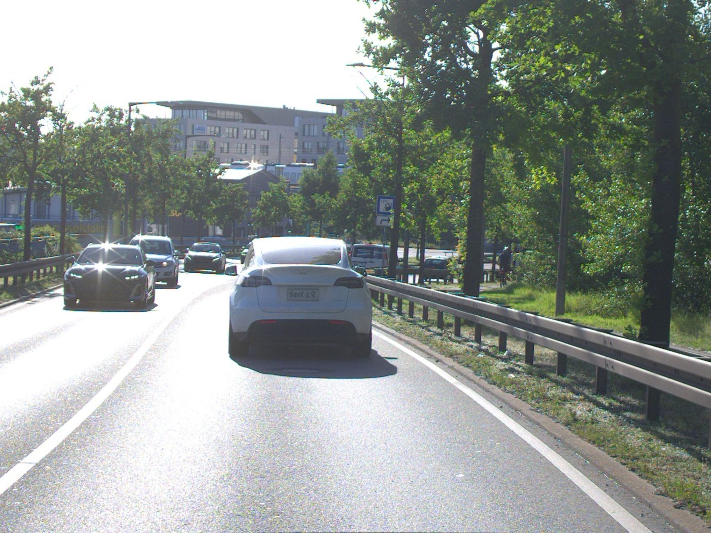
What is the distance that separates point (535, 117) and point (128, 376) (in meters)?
12.7

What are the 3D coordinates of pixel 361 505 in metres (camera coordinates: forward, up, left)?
(8.85, -1.38, -0.03)

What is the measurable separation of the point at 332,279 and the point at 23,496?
10.2 metres

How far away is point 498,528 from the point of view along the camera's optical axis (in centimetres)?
821

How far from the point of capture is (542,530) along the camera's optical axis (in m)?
8.13

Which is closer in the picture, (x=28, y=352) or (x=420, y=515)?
(x=420, y=515)

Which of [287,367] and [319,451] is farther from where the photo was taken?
[287,367]

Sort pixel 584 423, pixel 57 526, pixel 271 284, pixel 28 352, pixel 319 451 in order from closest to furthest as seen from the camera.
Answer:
pixel 57 526
pixel 319 451
pixel 584 423
pixel 271 284
pixel 28 352

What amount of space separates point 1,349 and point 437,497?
12.9 metres

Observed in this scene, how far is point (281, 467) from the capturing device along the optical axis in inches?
408

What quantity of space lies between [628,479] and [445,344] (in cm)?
1246

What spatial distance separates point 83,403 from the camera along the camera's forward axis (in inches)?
565

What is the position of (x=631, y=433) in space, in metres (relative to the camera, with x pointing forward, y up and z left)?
(11.33, -1.24, -2.06)

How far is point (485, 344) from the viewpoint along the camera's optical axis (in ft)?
71.9

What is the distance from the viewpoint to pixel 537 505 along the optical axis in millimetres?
8874

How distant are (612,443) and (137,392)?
19.2ft

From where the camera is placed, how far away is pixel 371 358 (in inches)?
796

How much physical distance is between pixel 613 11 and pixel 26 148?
36482mm

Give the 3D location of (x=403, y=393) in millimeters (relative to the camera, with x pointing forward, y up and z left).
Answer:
(15570, -1291, -492)

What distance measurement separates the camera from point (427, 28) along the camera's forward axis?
1026 inches

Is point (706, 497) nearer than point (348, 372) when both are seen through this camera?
Yes

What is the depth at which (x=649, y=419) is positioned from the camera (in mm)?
12877

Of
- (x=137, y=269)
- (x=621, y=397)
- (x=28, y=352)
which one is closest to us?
(x=621, y=397)
